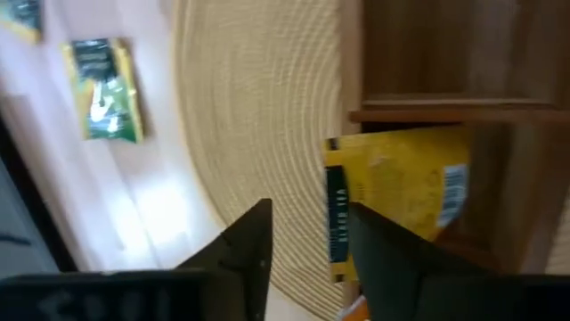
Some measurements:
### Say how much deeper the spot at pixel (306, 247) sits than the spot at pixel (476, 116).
0.107 meters.

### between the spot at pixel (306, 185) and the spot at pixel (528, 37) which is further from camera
The spot at pixel (306, 185).

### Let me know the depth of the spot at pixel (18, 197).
0.296 meters.

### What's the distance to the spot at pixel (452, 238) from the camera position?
0.150 meters.

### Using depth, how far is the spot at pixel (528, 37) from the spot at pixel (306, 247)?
0.169 meters.

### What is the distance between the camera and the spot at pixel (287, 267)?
0.222 meters.

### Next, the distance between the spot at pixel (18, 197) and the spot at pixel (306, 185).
0.311 meters.

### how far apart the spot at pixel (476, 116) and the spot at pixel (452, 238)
0.077 meters.

